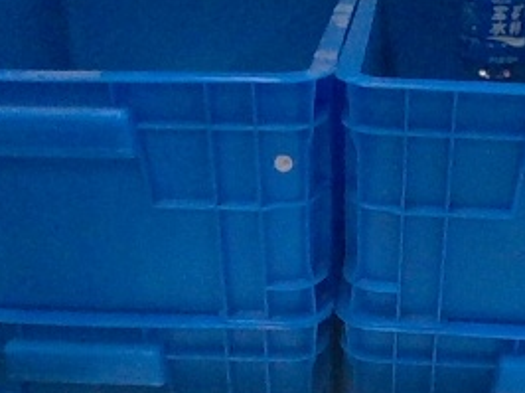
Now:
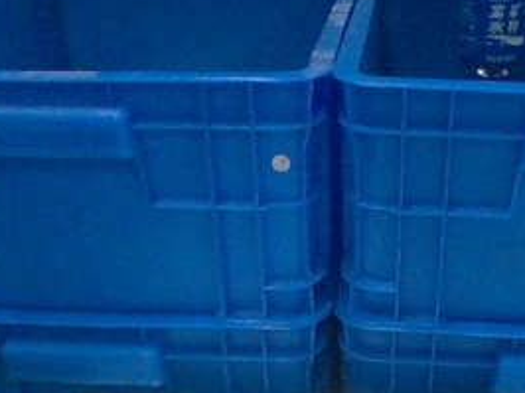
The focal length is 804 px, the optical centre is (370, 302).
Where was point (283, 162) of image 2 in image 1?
[285, 163]
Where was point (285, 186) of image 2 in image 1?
[287, 187]
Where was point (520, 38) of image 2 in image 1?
[522, 39]
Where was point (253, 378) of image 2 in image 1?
[255, 378]
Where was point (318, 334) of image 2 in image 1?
[320, 335]
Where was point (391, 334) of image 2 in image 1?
[393, 335]
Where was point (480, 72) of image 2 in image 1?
[482, 73]
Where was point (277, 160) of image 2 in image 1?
[280, 161]
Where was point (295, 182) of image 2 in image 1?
[297, 183]
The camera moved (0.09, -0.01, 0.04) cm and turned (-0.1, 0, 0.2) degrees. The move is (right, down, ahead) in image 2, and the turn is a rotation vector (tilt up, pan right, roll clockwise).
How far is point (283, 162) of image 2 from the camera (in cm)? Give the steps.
Same point in image 1: (285, 163)
Lens distortion: small
Corrected for the turn = (285, 163) rotated by (0.1, 0, -0.2) degrees = (284, 162)
Disparity in x = 284 - 283 = 1 px, too small to triangulate
Depth ≈ 45.7 cm
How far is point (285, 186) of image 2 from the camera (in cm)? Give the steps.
Same point in image 1: (287, 187)
Lens distortion: small
Corrected for the turn = (287, 187) rotated by (0.1, 0, -0.2) degrees = (287, 186)
Disparity in x = 287 - 285 = 2 px, too small to triangulate
Depth ≈ 46.5 cm
